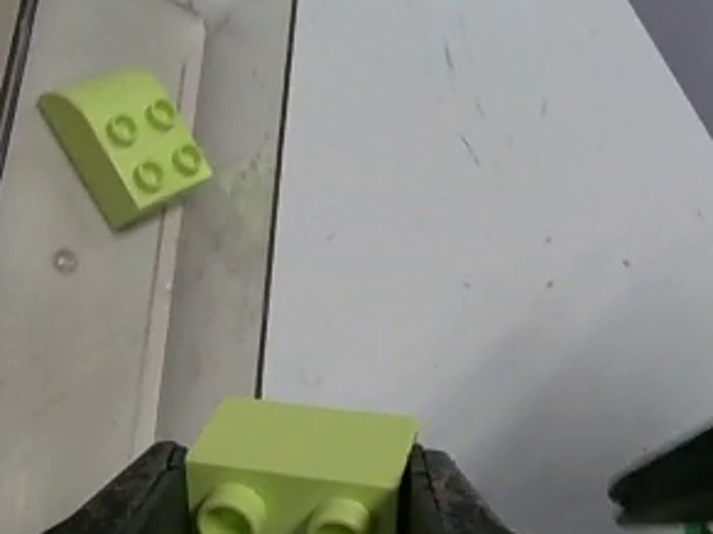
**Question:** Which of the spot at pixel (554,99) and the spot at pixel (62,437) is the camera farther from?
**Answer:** The spot at pixel (554,99) is further away.

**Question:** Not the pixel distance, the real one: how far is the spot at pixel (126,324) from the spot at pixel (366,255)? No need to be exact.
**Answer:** The distance is about 11 cm.

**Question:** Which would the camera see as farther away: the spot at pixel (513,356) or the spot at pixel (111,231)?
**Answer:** It would be the spot at pixel (513,356).

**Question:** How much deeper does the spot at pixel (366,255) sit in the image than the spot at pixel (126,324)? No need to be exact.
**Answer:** Depth difference is 7 cm.

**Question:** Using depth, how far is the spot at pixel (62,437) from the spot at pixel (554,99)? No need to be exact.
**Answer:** approx 31 cm

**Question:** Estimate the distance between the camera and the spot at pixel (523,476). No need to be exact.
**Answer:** I'd estimate 39 cm.

